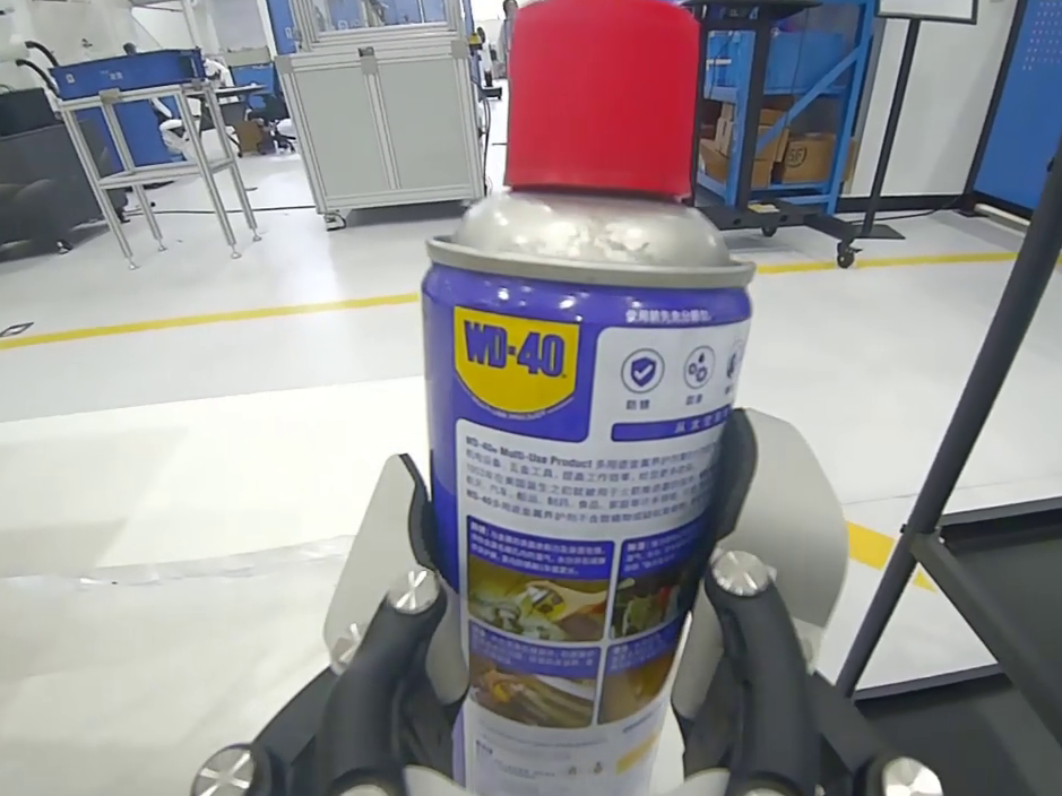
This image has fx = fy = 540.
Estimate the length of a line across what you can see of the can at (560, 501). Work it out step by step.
Actual size: about 5.1 cm
Opposite edges: (433, 494), (707, 511)
Size in the image = sqrt((707 - 433)^2 + (511 - 494)^2) = 275 px
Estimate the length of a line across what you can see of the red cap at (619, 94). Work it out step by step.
Actual size: about 3.0 cm
Opposite edges: (511, 90), (696, 97)
Size in the image = sqrt((696 - 511)^2 + (97 - 90)^2) = 185 px
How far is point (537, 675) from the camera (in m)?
0.103
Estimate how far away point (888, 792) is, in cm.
6.4
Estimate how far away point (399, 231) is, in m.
2.911
